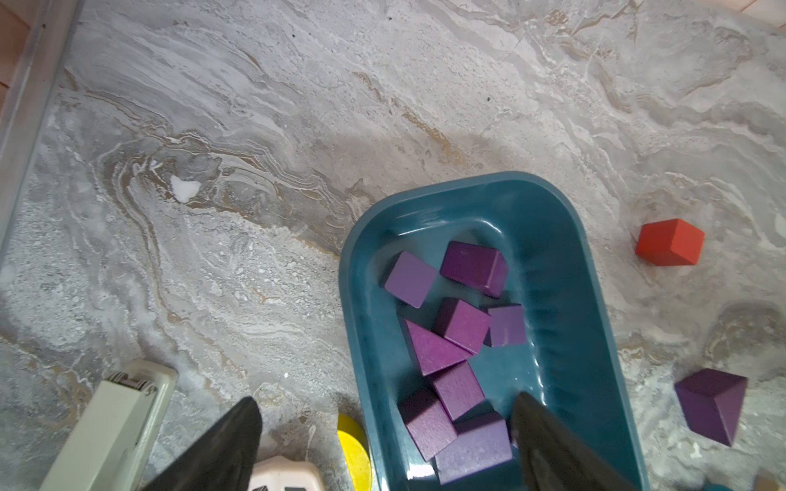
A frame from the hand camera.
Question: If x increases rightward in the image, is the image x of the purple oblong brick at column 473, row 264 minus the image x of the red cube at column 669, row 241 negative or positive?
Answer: Negative.

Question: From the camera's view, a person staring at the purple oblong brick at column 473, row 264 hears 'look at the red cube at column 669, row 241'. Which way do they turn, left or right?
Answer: Right.

